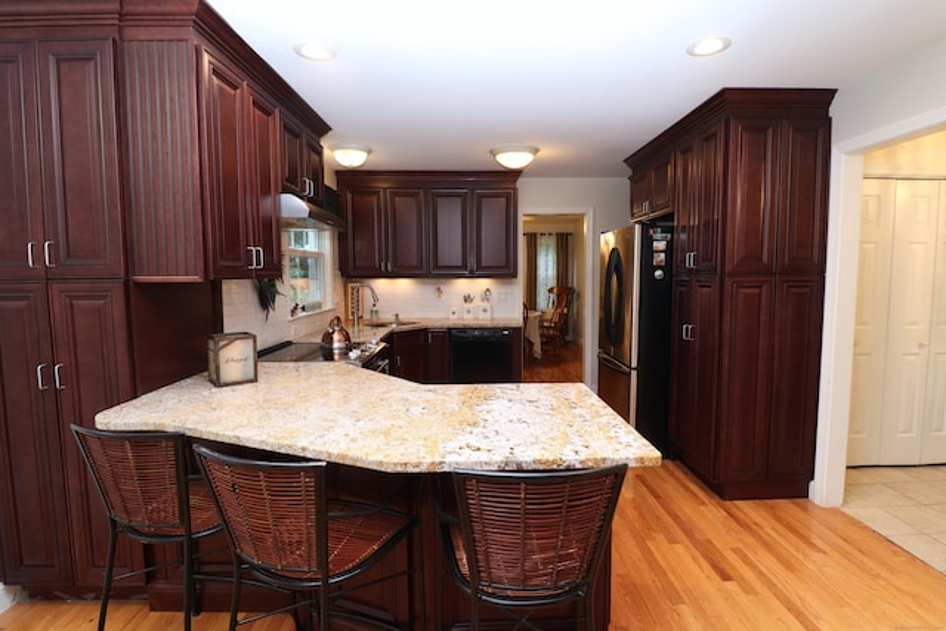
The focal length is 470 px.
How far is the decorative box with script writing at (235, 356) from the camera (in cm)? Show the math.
Edge pixels: (232, 332), (232, 385)
Actual size: about 23.6 cm
Size in the image = 385 - 332 = 53 px
Distance from the camera = focal length * actual size / size in the image = 470 * 23.6 / 53 = 209.3 cm
